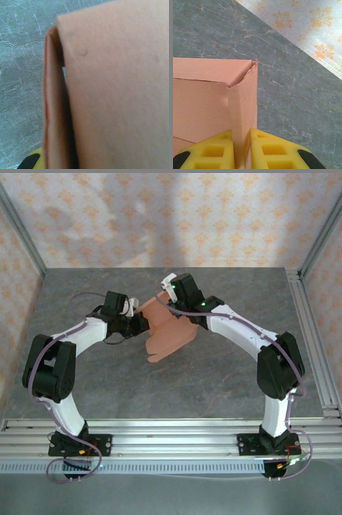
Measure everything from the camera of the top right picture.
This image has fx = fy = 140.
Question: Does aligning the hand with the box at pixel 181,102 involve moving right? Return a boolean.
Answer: false

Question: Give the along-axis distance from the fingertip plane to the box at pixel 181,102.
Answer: 49 mm

